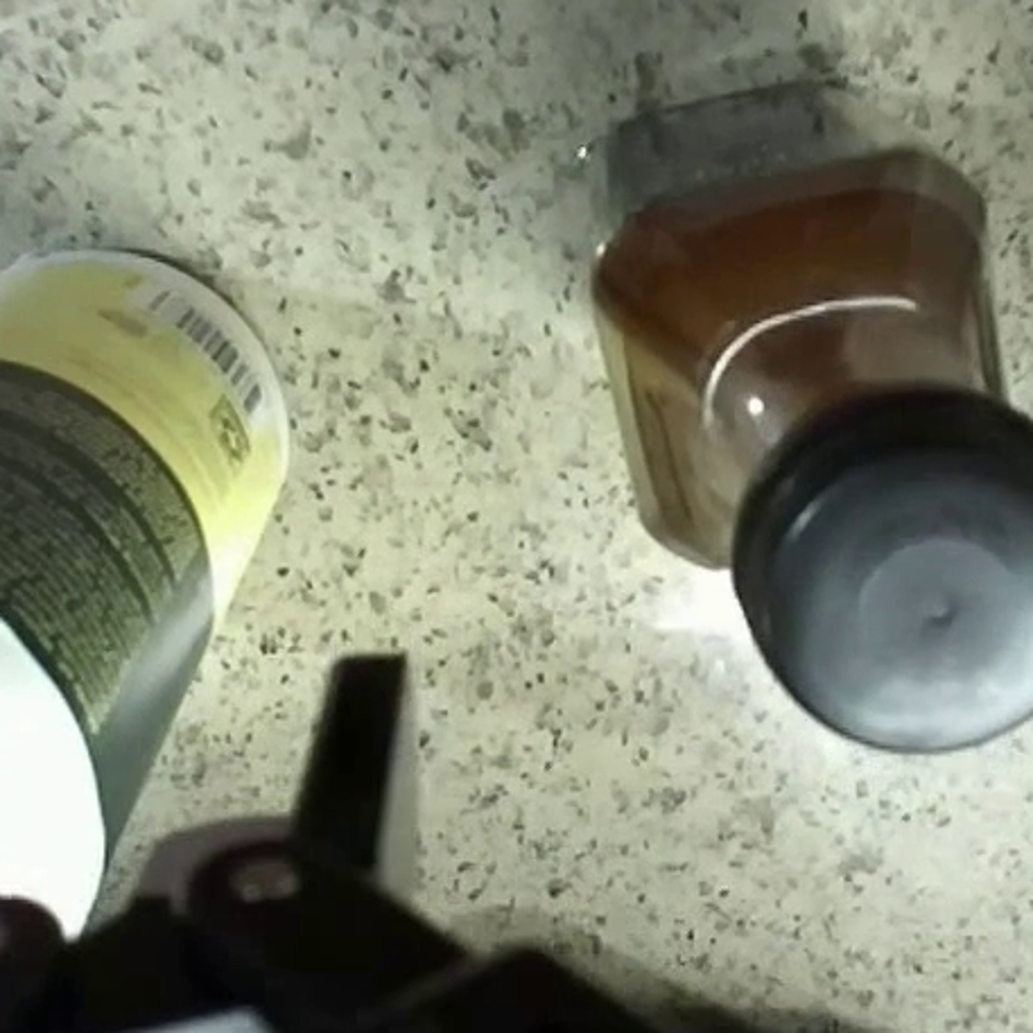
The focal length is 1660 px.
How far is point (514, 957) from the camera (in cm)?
10.0
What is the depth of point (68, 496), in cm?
25.3
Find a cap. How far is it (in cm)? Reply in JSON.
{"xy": [921, 563], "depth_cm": 19.0}
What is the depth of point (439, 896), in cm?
44.5
